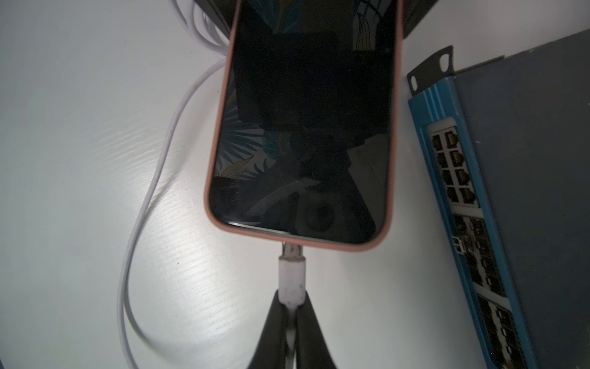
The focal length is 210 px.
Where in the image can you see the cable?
(140, 220)

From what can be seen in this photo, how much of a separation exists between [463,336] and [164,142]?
12.12 inches

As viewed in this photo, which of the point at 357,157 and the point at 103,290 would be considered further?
the point at 103,290

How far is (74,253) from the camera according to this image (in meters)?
0.167

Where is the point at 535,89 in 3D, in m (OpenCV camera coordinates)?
(0.176, -0.061, 0.148)

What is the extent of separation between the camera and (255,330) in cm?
17.6

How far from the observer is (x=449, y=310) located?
187mm

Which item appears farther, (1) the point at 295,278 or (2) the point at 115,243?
(2) the point at 115,243

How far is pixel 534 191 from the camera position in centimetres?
14.7

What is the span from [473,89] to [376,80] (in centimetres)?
12.2

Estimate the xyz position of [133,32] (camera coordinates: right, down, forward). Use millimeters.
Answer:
(-131, -116, 172)

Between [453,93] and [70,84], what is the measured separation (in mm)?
296

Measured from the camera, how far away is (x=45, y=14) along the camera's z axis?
0.551 feet

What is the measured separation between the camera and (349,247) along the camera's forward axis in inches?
2.75

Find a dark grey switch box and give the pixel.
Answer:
(526, 191)

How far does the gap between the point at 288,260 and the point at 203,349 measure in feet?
0.516

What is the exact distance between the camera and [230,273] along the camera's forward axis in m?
0.175

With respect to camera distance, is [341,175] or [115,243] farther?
[115,243]

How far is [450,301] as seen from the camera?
0.187 m
